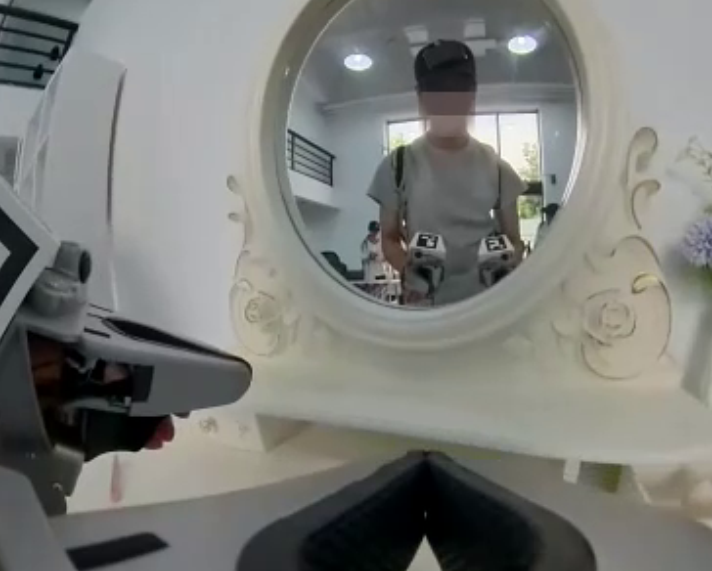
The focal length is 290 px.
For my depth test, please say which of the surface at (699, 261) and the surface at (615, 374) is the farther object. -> I'd go with the surface at (615, 374).
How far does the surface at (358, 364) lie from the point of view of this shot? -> I'd estimate 0.432 meters.
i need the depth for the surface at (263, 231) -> The depth is 0.473 meters.
